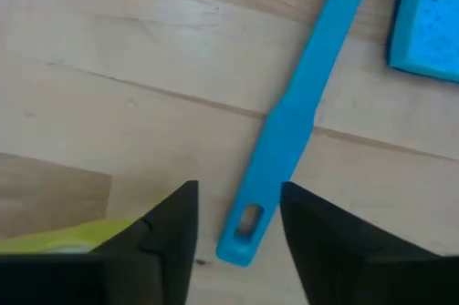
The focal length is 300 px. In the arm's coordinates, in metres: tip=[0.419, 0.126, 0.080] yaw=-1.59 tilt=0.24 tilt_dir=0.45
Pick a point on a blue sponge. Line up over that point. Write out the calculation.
Blue sponge: pixel (454, 27)
Going straight down, the gripper lands at: (242, 167)
Gap right in the picture ≈ 0.092 m
Gap up in the picture ≈ 0.066 m
Picture right, in the arm's axes = (cos(yaw), sin(yaw)) = (cos(-1.59), sin(-1.59)) = (-0.019, -1.000)
Picture up, in the arm's axes = (-sin(yaw), cos(yaw)) = (1.000, -0.019)
Move = gap right × picture right + gap up × picture up = 0.092 × (-0.019, -1.000) + 0.066 × (1.000, -0.019) = (0.064, -0.093) m
New position = tip + move = (0.419, 0.126) + (0.064, -0.093) = (0.483, 0.033) m
Length of the move = √(0.064² + (-0.093)²) = 0.113 m
Lined up to begin with (within 0.02 m)? 0.113 ≥ 0.02, so no
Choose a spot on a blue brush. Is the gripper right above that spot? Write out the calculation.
Blue brush: pixel (286, 150)
Going straight down, the gripper lands at: (242, 167)
Gap right in the picture ≈ 0.021 m
Gap up in the picture ≈ 0.009 m
Picture right, in the arm's axes = (cos(yaw), sin(yaw)) = (cos(-1.59), sin(-1.59)) = (-0.019, -1.000)
Picture up, in the arm's axes = (-sin(yaw), cos(yaw)) = (1.000, -0.019)
Move = gap right × picture right + gap up × picture up = 0.021 × (-0.019, -1.000) + 0.009 × (1.000, -0.019) = (0.009, -0.021) m
New position = tip + move = (0.419, 0.126) + (0.009, -0.021) = (0.428, 0.105) m
Length of the move = √(0.009² + (-0.021)²) = 0.023 m
Lined up (within 0.02 m)? 0.023 ≥ 0.02, so no
